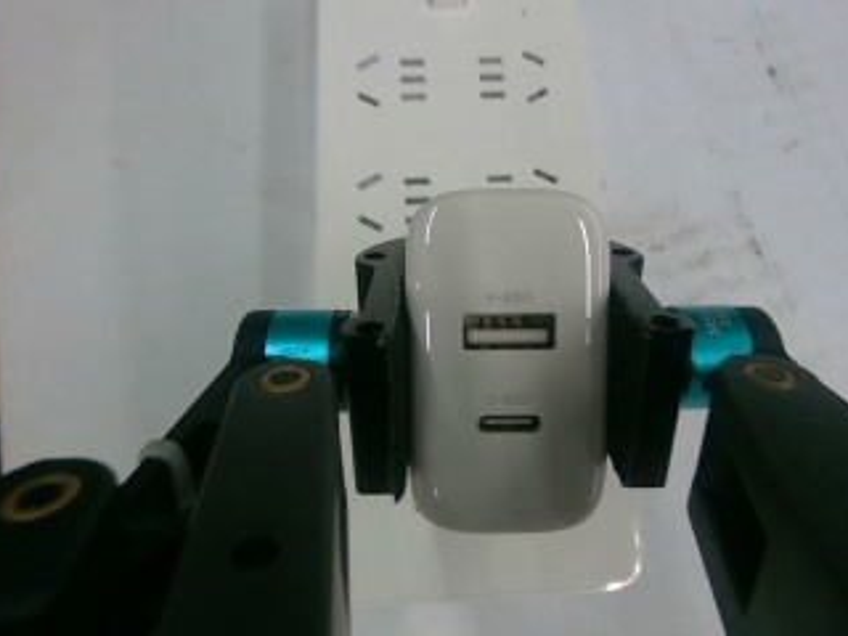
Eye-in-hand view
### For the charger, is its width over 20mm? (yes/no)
yes

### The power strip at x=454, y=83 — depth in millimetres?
about 184mm

